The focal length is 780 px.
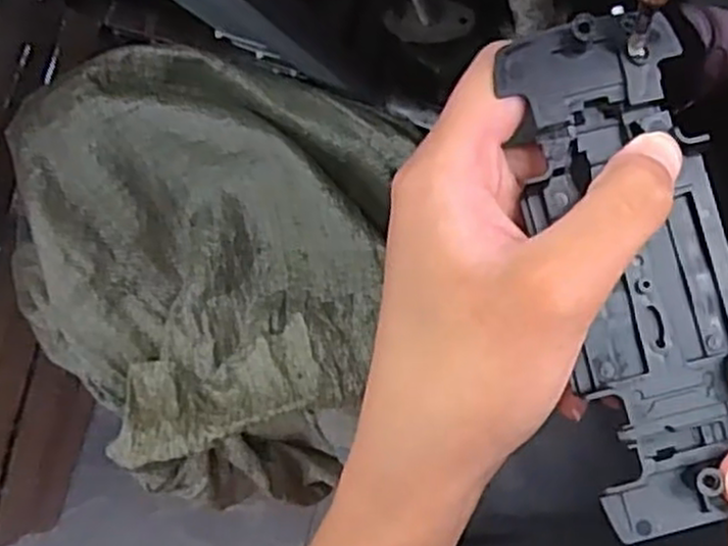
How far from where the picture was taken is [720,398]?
18.4 centimetres

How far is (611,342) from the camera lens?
0.621 feet

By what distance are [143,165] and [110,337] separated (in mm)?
158

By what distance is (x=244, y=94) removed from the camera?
28.66 inches

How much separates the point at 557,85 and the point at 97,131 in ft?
1.917

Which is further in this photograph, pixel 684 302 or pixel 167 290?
pixel 167 290

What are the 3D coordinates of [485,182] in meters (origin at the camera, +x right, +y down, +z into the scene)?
(0.030, -0.022, 0.188)

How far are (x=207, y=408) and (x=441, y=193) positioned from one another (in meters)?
0.532

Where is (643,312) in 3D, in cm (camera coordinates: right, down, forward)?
(7.0, 1.0, 18.9)

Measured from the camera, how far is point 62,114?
70.6 cm

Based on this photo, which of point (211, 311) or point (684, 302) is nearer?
point (684, 302)

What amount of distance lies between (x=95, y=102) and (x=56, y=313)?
0.189 metres

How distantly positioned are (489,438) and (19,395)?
2.996 ft

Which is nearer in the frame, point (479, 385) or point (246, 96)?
point (479, 385)

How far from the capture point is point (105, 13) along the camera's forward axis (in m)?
0.895

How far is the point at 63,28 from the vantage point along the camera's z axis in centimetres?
86.7

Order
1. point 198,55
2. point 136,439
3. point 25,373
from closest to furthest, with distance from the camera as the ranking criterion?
point 136,439 < point 198,55 < point 25,373

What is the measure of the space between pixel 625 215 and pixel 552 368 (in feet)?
0.124

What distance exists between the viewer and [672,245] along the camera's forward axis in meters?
0.193

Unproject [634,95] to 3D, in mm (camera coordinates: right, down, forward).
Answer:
(68, -44, 193)

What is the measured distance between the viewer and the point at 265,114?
2.367 feet

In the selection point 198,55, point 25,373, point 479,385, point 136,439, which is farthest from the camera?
point 25,373

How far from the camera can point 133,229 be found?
0.749 m
